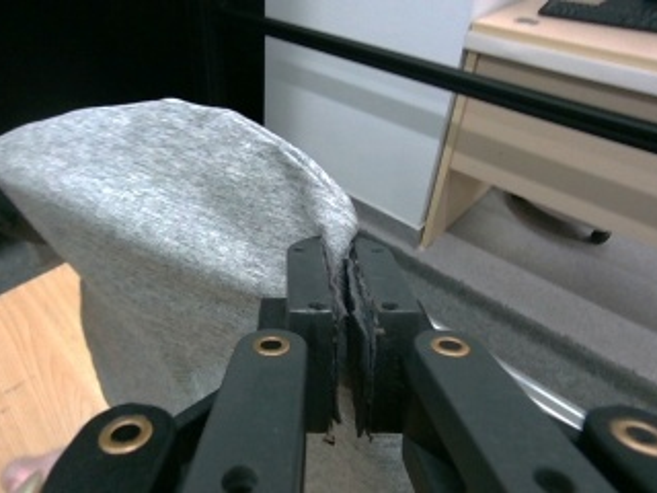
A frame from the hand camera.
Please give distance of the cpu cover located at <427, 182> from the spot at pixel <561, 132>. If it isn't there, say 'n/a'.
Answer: n/a
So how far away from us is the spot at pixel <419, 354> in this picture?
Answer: 69 mm
